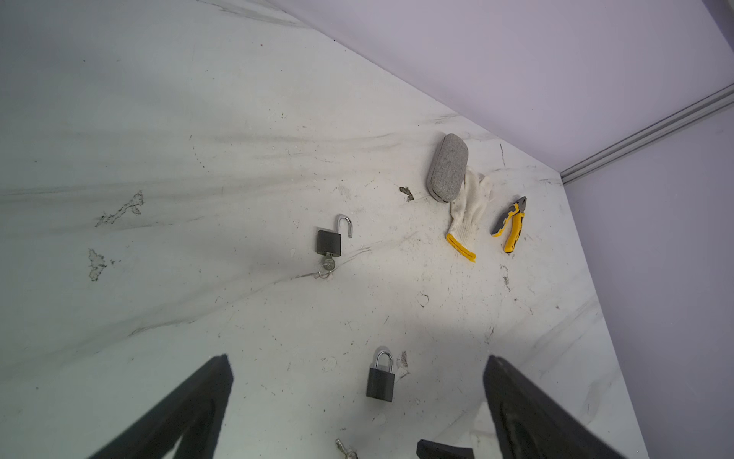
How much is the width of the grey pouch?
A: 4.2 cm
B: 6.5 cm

B

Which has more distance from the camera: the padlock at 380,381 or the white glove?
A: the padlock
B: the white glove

B

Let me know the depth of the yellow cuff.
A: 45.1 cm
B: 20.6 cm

A

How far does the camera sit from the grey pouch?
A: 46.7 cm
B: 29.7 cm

A

